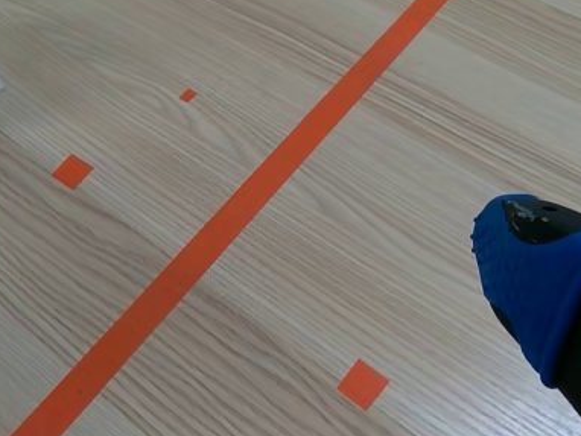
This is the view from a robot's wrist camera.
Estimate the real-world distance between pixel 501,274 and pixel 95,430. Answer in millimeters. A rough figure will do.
Best guess: 253 millimeters.
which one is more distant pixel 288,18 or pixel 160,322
The farther one is pixel 288,18.
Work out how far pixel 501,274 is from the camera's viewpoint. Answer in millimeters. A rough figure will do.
I'd say 104 millimeters.
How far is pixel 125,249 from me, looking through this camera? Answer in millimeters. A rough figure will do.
It's 344 millimeters away.
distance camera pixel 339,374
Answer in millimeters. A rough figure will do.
Close to 310 millimeters.
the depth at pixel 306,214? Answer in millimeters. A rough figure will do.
That's 354 millimeters.
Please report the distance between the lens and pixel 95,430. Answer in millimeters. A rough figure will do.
Around 297 millimeters.
